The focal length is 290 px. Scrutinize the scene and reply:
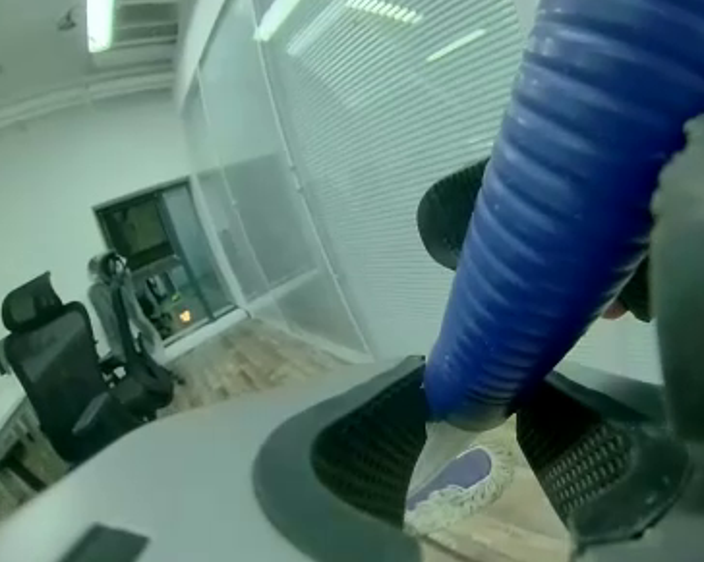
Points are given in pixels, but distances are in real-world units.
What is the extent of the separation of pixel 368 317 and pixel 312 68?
1245 millimetres

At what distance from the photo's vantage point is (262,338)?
321.8cm

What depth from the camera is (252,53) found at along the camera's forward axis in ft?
4.58

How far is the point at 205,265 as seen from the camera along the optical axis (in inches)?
163.99

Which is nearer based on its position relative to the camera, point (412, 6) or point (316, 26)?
point (412, 6)

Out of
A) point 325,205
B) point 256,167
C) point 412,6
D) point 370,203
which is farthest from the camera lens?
point 256,167

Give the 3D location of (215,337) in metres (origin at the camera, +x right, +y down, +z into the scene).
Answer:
(-1.686, 0.709, 3.820)

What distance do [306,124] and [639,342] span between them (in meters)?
1.51

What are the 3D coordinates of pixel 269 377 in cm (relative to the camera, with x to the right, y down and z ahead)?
(-65.2, 74.6, 241.6)

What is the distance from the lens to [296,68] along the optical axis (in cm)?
114.8

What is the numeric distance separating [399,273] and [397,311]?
0.803 feet

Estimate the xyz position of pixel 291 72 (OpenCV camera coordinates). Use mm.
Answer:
(-348, -920, 1191)

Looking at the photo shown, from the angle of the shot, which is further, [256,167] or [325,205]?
[256,167]

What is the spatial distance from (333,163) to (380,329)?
885 millimetres

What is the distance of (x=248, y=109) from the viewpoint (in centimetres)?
167.0

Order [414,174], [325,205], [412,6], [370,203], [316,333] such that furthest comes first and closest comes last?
1. [316,333]
2. [325,205]
3. [370,203]
4. [414,174]
5. [412,6]

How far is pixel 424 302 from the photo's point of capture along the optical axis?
1.21 m

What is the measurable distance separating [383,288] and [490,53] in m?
1.07

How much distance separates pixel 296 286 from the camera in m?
2.24

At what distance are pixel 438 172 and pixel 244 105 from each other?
1484 mm

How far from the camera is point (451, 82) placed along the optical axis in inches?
25.30

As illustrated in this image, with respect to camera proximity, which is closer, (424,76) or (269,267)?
(424,76)

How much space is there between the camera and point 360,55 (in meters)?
0.84
